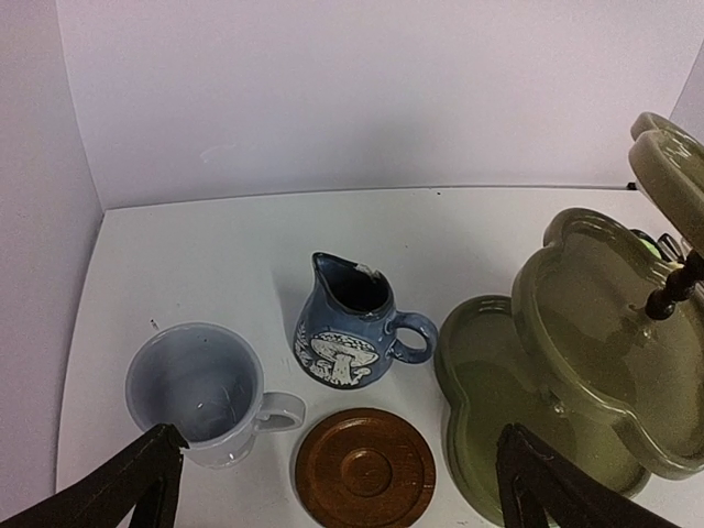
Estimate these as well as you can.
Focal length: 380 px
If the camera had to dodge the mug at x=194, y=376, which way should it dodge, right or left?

right

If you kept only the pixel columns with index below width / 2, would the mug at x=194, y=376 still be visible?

yes

